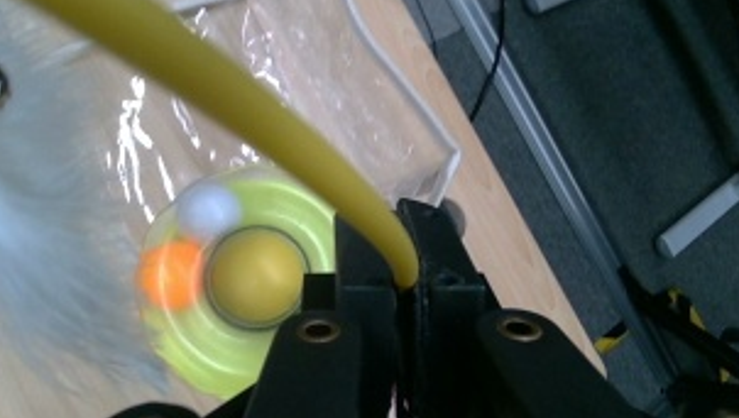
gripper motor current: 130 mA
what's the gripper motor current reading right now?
the gripper motor current is 130 mA.
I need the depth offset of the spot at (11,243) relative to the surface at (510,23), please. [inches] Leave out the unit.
-43.9
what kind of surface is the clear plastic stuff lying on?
a light wooden table top
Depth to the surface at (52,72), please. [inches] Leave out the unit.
16.3
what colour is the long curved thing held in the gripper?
it's yellow.
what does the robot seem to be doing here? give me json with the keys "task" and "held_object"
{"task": "holding or moving an object over a table", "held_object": "long curved yellow item"}
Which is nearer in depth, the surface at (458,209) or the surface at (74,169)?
surface at (74,169)
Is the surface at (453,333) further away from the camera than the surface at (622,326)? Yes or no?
No.
